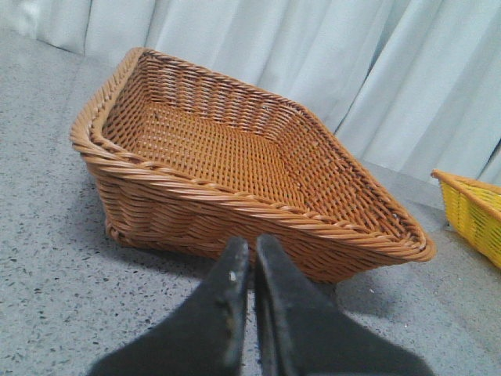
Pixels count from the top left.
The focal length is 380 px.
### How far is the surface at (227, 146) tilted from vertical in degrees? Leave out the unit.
88

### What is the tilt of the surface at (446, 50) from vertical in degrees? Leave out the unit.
0

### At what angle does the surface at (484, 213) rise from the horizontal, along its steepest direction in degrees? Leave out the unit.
61

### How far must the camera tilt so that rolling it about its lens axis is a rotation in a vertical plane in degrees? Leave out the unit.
23

